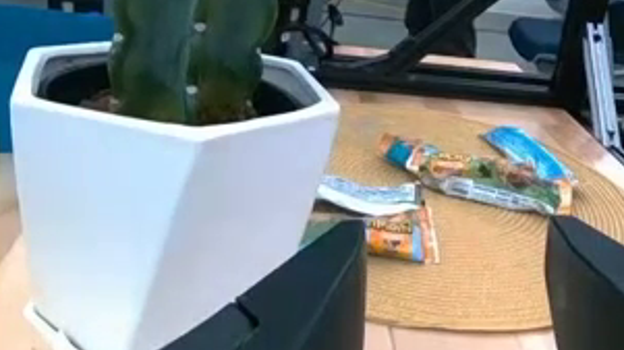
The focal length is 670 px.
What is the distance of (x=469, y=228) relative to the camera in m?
0.51

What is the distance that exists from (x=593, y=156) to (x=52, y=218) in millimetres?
540

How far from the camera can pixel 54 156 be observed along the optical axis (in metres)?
0.29

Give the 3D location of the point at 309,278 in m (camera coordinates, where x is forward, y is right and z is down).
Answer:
(0.083, 0.000, 0.012)

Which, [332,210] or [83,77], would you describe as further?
[332,210]

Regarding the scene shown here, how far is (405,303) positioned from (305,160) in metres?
0.16

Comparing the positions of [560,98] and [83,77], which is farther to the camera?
[560,98]

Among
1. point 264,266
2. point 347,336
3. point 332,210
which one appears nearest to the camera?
point 347,336

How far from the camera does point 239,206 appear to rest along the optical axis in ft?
0.97

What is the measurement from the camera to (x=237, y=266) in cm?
31.6

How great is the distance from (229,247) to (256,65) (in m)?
0.08

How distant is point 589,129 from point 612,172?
11.9cm

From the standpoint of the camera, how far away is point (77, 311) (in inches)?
12.87

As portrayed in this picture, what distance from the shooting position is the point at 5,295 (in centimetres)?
40.8

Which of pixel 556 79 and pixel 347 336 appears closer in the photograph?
pixel 347 336

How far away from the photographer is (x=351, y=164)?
600 mm

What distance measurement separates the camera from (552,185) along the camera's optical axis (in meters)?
0.56

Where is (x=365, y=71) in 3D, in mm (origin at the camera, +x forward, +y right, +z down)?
(775, 64, -121)

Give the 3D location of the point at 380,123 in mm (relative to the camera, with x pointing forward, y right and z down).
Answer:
(694, 73, -54)

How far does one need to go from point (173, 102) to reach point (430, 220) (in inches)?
10.72

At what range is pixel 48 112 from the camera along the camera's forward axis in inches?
10.90

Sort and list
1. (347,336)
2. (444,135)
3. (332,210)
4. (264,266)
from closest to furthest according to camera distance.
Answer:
(347,336) → (264,266) → (332,210) → (444,135)

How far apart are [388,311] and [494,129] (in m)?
0.31
